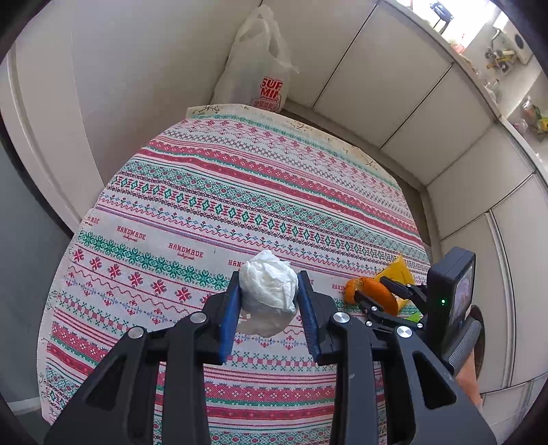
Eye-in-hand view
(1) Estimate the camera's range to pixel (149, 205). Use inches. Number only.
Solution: 9.3
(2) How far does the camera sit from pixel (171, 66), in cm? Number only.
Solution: 35.7
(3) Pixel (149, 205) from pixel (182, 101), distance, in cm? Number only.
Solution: 46.5
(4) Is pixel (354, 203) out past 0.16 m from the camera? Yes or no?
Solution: Yes.
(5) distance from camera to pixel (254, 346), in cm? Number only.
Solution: 20.5
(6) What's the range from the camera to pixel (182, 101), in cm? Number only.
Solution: 51.8
